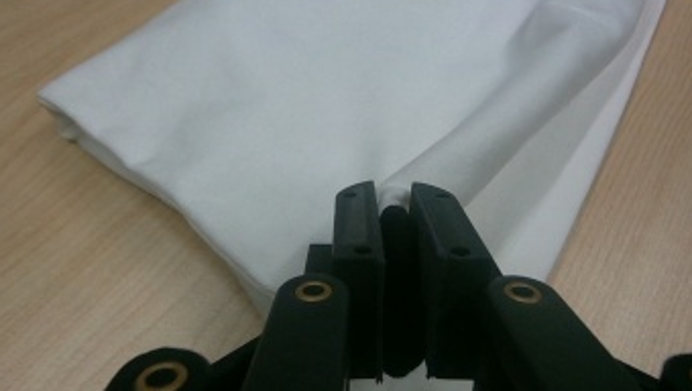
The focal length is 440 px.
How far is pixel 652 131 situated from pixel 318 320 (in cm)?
17.1

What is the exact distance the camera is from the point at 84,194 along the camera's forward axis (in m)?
0.15

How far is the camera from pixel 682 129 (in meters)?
0.17

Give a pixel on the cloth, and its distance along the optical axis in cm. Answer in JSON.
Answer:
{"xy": [446, 72], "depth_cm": 18.7}

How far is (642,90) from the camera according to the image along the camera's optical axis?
184mm

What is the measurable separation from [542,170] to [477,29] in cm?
7.8

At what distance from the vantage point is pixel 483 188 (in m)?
0.15

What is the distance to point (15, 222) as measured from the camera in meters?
0.15

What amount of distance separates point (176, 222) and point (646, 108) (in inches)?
7.39

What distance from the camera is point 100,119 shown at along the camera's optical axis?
16.1 cm

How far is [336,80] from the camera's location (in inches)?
7.22

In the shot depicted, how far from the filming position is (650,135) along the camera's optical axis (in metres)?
0.17

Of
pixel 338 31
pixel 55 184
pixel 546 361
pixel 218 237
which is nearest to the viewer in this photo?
pixel 546 361

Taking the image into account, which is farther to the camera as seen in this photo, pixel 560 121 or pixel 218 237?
pixel 560 121

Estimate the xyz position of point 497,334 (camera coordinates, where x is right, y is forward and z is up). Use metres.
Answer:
(0.022, 0.064, -0.020)

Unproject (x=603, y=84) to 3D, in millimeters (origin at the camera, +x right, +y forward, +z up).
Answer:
(108, 182, 47)

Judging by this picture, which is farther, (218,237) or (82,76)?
(82,76)

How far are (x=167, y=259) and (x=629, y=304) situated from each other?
0.14 m
